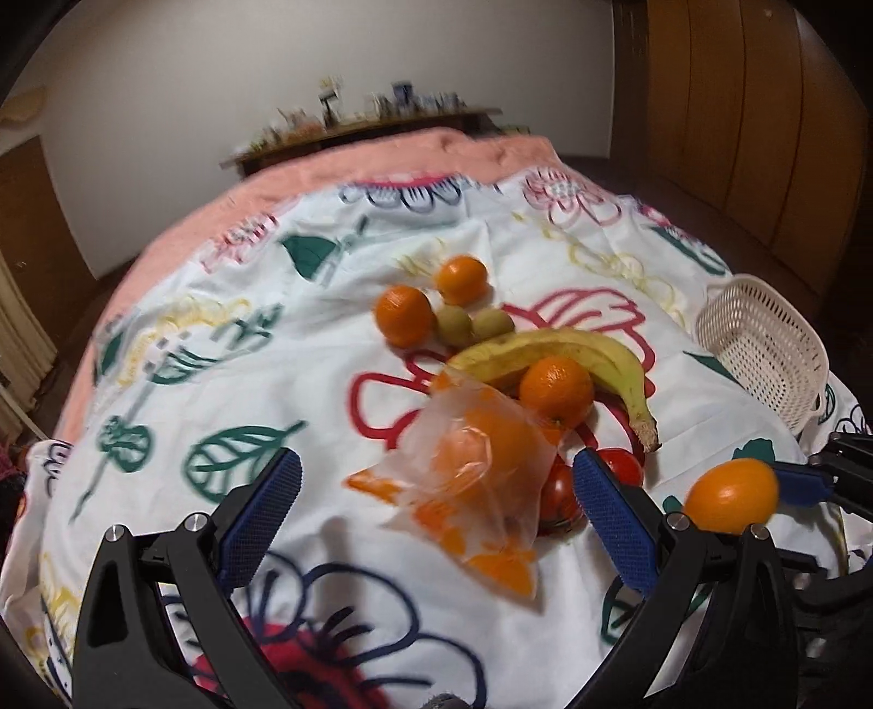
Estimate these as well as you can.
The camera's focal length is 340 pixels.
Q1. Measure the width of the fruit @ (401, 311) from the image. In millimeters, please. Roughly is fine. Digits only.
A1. 36

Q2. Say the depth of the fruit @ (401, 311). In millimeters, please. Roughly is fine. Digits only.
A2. 204

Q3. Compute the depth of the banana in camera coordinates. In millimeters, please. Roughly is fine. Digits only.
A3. 182

